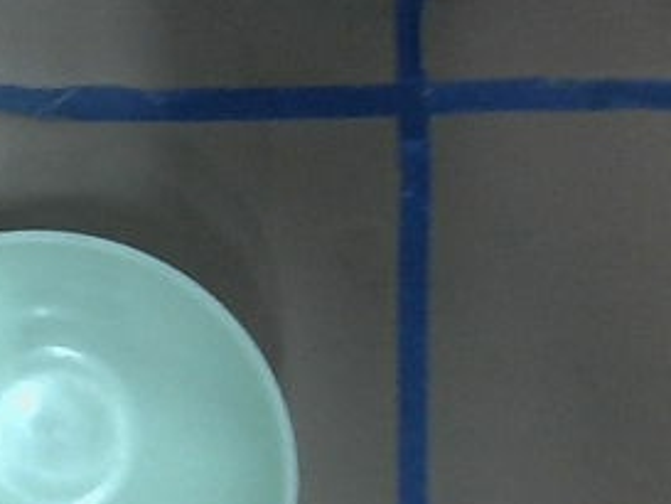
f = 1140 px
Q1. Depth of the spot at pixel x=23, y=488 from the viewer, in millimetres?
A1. 342 mm

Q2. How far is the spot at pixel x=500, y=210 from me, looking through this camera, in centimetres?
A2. 37.1 cm

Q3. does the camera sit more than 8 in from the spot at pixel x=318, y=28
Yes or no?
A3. yes

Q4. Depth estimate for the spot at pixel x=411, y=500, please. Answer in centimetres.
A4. 37.5 cm

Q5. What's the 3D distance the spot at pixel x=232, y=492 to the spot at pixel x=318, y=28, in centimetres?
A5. 14.2 cm

